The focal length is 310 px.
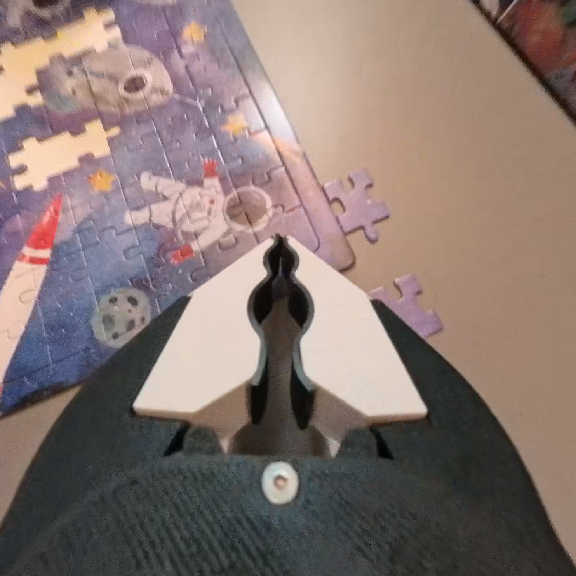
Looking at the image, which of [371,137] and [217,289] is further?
[371,137]

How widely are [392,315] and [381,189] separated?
4.15 inches

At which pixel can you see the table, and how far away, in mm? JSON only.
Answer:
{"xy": [434, 119], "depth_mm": 176}

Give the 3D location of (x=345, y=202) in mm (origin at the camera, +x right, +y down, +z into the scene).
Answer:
(32, -48, 171)

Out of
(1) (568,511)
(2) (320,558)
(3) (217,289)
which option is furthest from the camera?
(1) (568,511)

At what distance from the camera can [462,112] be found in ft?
0.577

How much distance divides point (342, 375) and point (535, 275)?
5.70 inches

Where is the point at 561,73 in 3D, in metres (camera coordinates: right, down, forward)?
(0.150, -0.118, 0.167)

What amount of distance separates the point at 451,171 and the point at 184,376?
0.569ft

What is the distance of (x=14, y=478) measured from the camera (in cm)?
15.8

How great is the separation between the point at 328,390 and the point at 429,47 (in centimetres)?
21.8

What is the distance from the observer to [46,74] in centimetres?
19.4

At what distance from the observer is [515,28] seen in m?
0.174

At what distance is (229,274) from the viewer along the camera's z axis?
105 mm

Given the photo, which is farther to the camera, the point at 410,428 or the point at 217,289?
the point at 217,289

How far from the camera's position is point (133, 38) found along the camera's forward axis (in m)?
0.194

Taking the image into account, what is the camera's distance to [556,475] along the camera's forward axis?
14.7 cm

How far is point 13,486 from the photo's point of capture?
0.157m
